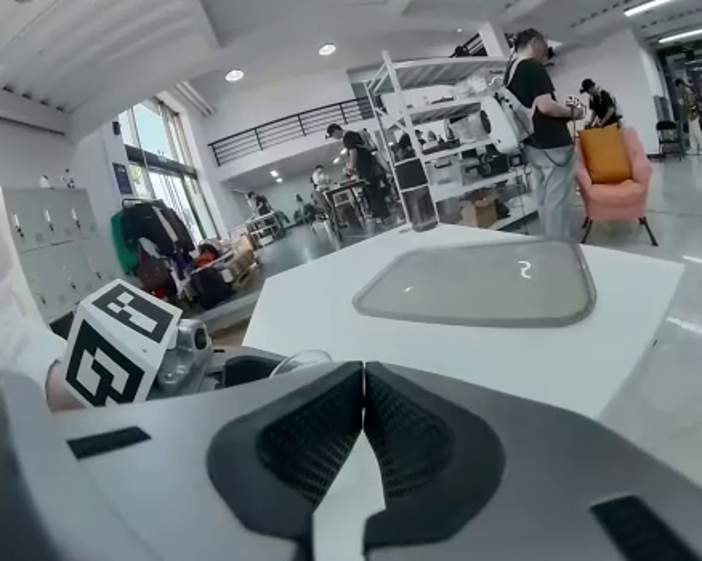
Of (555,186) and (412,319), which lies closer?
(412,319)

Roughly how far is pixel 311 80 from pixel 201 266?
4.780 metres

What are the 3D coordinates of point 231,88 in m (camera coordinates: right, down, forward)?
(-2.904, -4.361, 4.339)

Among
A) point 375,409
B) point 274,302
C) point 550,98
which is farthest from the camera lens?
point 550,98

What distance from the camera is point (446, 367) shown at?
0.802 ft

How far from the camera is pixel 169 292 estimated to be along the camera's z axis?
253.8cm

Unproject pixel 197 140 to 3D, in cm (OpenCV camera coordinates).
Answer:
(-385.2, -331.6, 485.3)

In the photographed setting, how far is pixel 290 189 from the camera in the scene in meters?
5.207

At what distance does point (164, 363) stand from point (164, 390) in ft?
0.067

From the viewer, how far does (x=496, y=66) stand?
1.705 m

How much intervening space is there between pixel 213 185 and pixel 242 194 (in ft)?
2.423

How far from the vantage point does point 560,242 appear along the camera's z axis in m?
0.345

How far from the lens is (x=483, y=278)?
359 mm

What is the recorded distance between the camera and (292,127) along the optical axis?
476.2 cm

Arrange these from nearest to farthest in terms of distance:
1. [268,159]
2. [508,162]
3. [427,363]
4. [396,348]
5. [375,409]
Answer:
1. [375,409]
2. [427,363]
3. [396,348]
4. [508,162]
5. [268,159]

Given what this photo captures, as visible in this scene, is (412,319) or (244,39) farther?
(244,39)

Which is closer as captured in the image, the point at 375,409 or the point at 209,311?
the point at 375,409

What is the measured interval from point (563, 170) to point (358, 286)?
5.404 feet

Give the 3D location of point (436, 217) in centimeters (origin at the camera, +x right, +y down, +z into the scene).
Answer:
(27.1, -19.7, 71.8)

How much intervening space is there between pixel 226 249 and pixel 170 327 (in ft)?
11.111

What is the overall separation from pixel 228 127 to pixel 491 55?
18.192 ft

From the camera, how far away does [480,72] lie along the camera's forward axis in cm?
170.1

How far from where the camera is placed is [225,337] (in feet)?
6.650
